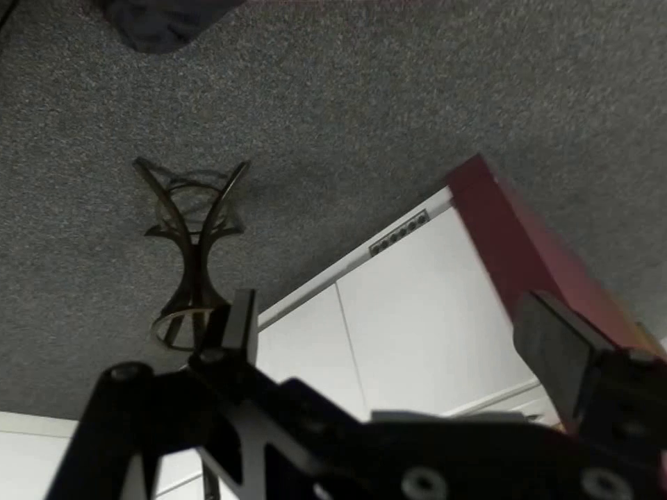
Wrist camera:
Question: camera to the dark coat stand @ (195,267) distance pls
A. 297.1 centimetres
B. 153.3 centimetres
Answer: B

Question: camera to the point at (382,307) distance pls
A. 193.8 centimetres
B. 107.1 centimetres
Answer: A

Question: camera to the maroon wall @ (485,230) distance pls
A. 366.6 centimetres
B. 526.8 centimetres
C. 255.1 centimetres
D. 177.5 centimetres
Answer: D

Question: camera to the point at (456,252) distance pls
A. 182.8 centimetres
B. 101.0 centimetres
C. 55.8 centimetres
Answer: A

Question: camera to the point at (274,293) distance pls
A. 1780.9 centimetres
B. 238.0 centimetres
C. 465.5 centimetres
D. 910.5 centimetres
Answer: B

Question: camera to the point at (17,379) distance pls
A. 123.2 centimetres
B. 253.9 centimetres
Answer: B

